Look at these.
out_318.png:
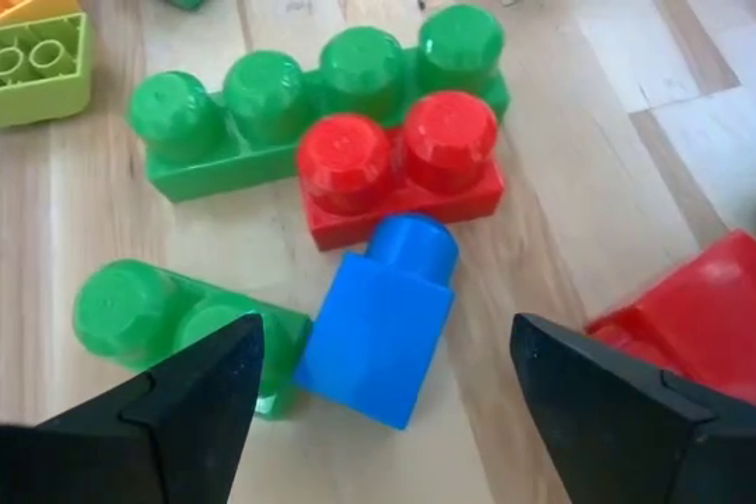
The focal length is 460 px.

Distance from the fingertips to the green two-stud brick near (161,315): 2.5 inches.
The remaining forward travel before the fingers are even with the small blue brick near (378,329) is 0.3 inches.
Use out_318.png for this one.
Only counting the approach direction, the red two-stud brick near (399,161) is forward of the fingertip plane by 1.8 inches.
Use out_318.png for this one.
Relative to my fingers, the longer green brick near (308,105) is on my left.
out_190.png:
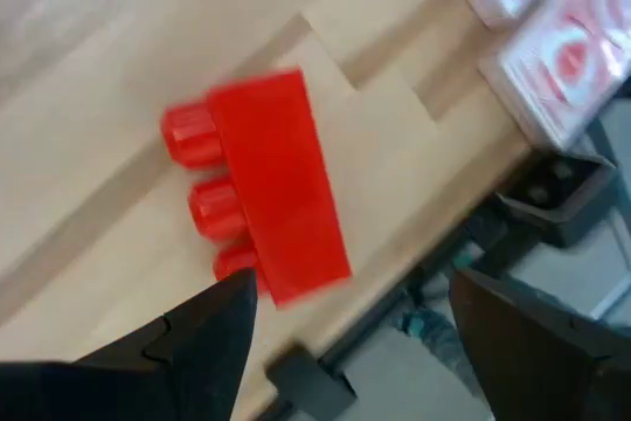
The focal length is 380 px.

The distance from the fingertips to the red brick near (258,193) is 2.5 inches.
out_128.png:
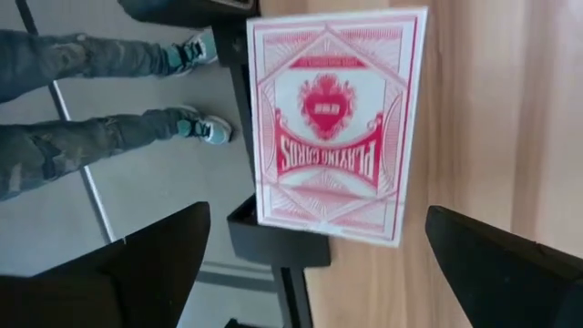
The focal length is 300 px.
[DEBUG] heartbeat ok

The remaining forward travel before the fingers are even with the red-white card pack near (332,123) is 0.7 inches.
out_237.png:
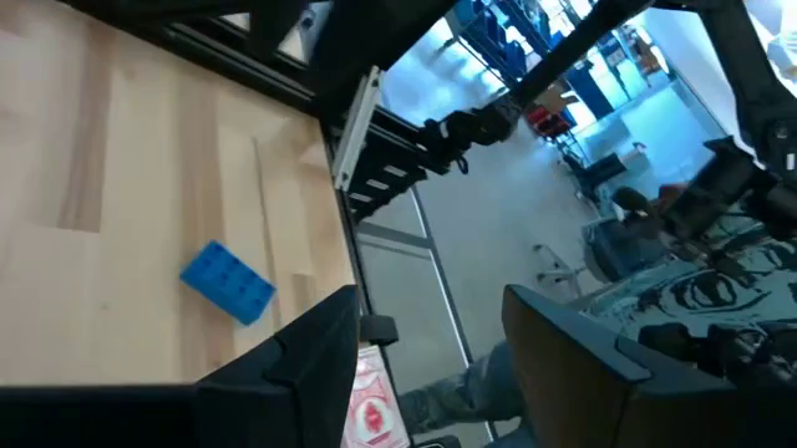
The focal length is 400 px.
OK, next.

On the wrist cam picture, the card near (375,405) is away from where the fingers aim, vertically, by 8.1 inches down.
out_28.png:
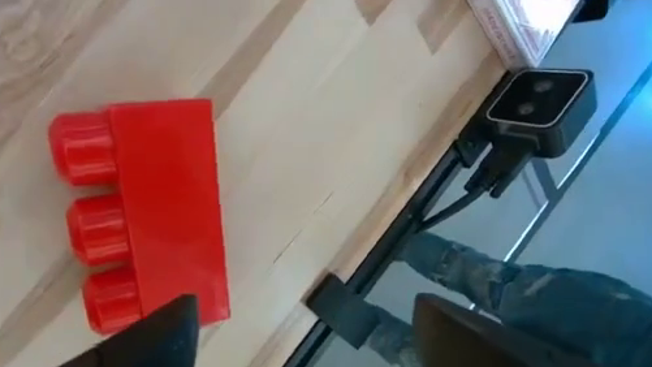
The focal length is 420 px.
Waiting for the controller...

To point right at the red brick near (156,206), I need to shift 2.2 inches to the left and 0.4 inches up.
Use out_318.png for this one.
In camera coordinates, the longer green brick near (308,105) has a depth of 5.8 inches.
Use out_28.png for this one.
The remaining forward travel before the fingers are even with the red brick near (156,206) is 2.3 inches.
